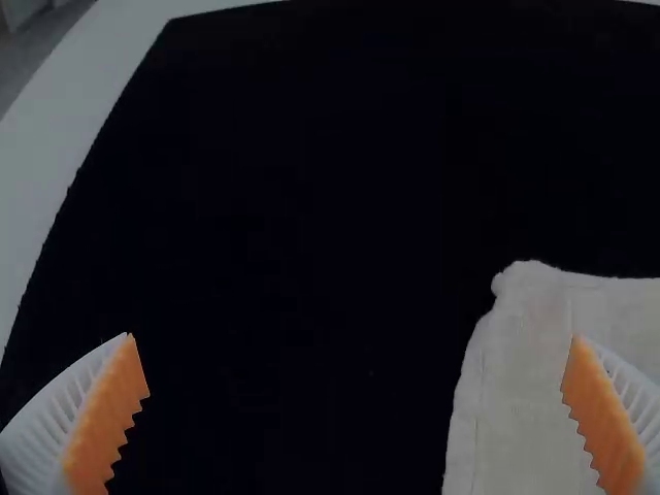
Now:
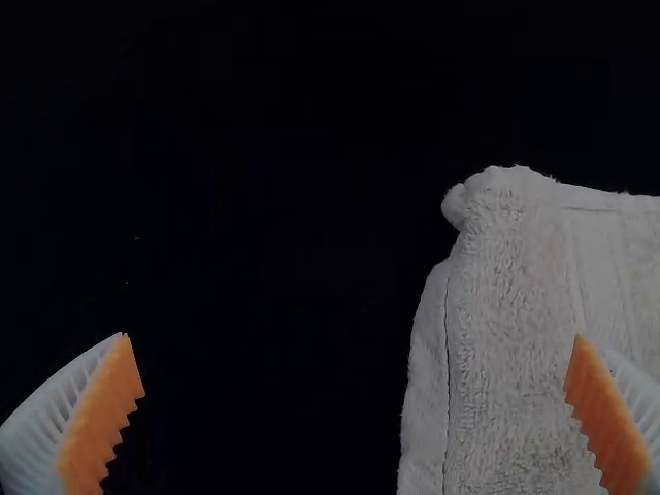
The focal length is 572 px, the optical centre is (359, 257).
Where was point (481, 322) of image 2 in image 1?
[506, 346]
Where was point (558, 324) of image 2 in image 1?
[557, 352]
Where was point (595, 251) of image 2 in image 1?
[587, 311]
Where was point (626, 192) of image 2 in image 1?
[615, 277]
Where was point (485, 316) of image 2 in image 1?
[509, 343]
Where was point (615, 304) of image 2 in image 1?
[598, 342]
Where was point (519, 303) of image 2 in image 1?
[531, 338]
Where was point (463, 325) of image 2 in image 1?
[495, 347]
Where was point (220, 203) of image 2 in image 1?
[363, 285]
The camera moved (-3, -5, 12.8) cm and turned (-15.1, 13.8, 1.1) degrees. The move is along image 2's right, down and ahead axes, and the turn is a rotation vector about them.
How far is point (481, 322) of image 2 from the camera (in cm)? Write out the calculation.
In image 1: (506, 346)
Lens distortion: small
Corrected for the turn = (506, 346) rotated by (15.1, -13.8, -1.1) degrees = (364, 192)
Disparity in y = 192 - 322 = -130 px
Pixels from centre = 192 - 257 = -65 px
Depth = (focal length * move down - pixels from centre * move ahead) / disparity = (572 * (-5) - (-65) * 12.8) / (-130) = (-2860 - (-832)) / (-130) = -2028 / (-130) = 15.6 cm
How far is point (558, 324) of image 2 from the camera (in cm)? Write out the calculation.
In image 1: (557, 352)
Lens distortion: too large to triangulate
Depth by eye ~ 17.1 cm
